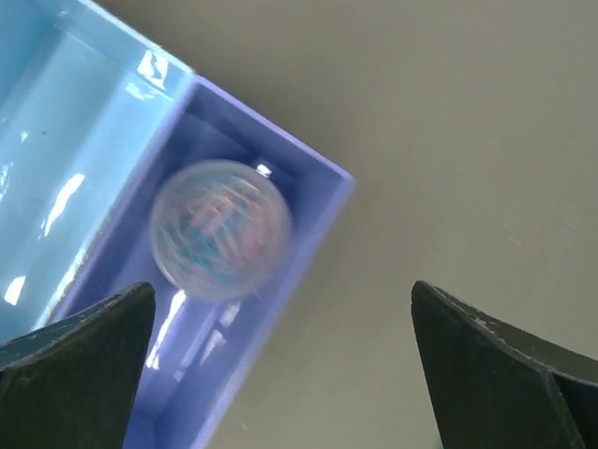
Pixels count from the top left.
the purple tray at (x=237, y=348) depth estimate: 18.6 cm
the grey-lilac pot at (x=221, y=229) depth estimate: 19.5 cm
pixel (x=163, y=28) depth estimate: 22.2 cm
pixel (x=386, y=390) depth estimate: 27.6 cm
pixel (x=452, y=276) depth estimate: 28.3 cm
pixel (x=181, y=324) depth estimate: 23.4 cm
